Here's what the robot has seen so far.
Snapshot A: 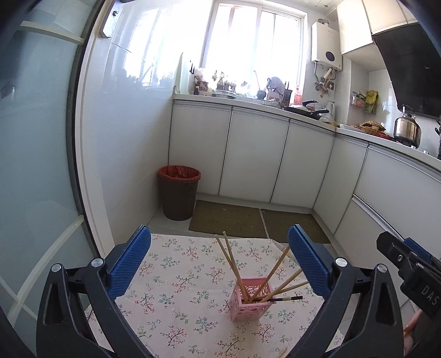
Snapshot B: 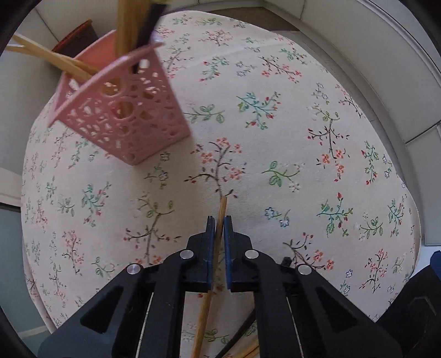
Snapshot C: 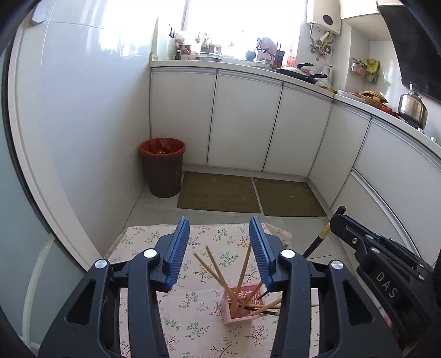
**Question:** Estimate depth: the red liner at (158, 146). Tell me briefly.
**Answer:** About 99.2 cm.

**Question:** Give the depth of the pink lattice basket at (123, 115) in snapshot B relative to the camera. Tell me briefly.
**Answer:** 9.0 cm from the camera.

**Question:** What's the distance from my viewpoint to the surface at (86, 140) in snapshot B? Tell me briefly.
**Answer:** It's about 16.3 cm away.

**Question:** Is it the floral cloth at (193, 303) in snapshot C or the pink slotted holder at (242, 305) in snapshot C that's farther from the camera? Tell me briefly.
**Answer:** The floral cloth is further.

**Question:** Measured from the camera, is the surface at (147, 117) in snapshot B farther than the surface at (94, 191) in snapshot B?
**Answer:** no

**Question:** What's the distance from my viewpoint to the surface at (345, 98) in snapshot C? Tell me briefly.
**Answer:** I'd say 74.6 cm.

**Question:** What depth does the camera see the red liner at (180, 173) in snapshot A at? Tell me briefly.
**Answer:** Maybe 114.1 cm.

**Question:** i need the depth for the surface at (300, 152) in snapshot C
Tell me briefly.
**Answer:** The surface at (300, 152) in snapshot C sits about 113.0 cm away.

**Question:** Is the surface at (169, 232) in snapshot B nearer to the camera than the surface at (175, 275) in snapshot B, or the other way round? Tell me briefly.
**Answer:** I'd say the surface at (175, 275) in snapshot B.

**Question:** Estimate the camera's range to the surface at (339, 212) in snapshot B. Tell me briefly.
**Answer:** Around 13.0 cm.

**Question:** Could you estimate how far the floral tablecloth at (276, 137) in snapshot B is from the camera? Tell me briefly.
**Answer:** Approximately 14.9 cm.

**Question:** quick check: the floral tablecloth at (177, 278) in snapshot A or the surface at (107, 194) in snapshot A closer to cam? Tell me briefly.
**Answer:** Looks like the floral tablecloth at (177, 278) in snapshot A.

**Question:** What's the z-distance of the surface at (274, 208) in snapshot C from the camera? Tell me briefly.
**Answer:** 102.9 cm or so.

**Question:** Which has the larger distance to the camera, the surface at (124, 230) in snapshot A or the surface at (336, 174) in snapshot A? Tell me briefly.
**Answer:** The surface at (336, 174) in snapshot A is the more distant one.

